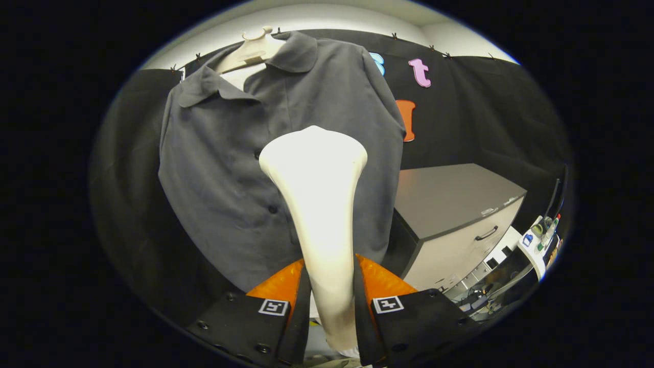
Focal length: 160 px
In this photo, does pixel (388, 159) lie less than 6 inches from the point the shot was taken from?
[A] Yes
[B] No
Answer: [B] No
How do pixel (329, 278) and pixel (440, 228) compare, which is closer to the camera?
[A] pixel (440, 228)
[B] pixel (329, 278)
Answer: [B] pixel (329, 278)
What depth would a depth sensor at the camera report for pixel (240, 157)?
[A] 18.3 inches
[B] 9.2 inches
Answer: [B] 9.2 inches
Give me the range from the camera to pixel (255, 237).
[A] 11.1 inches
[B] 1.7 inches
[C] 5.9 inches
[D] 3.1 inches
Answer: [A] 11.1 inches
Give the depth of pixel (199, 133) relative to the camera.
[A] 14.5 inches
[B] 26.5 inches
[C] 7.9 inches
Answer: [C] 7.9 inches
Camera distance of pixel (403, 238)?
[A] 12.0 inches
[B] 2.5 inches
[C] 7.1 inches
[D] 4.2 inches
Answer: [A] 12.0 inches
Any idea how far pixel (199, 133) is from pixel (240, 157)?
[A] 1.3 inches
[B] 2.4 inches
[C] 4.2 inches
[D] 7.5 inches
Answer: [C] 4.2 inches
